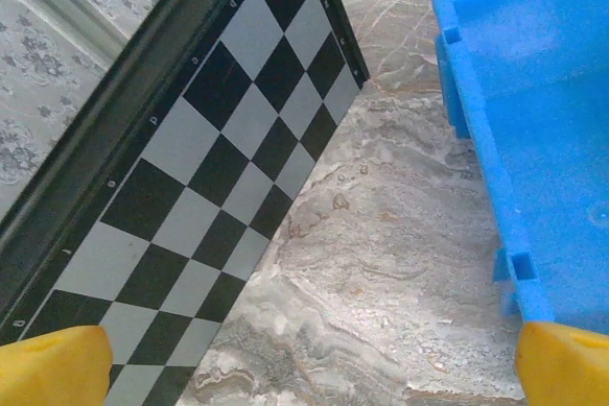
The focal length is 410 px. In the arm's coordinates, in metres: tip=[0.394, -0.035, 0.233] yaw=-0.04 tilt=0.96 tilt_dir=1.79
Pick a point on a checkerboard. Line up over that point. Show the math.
Checkerboard: pixel (206, 172)
Going straight down, the gripper lands at: (423, 380)
Gap right in the image ≈ -0.107 m
Gap up in the image ≈ 0.118 m
Image right, in the arm's axes = (cos(yaw), sin(yaw)) = (cos(-0.04), sin(-0.04)) = (0.999, -0.040)
Image up, in the arm's axes = (-sin(yaw), cos(yaw)) = (0.040, 0.999)
Move = gap right × image right + gap up × image up = -0.107 × (0.999, -0.040) + 0.118 × (0.040, 0.999) = (-0.102, 0.122) m
New position = tip + move = (0.394, -0.035) + (-0.102, 0.122) = (0.292, 0.087) m
Distance to move = √((-0.102)² + 0.122²) = 0.159 m
Lined up already (within 0.02 m)? 0.159 ≥ 0.02, so no
